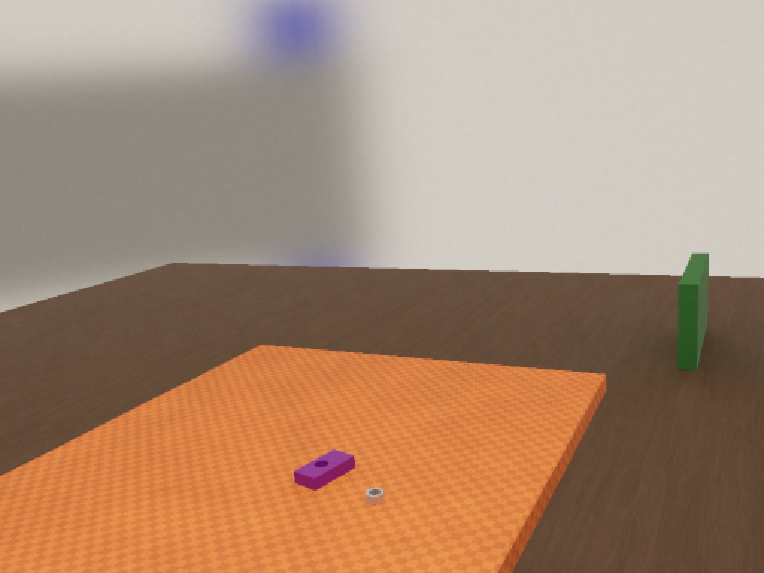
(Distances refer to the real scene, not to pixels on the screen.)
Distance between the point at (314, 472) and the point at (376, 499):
0.09 m
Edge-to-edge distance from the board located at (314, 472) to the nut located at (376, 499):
0.06 m
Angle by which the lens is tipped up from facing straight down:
77 degrees
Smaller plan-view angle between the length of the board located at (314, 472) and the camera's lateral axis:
50 degrees
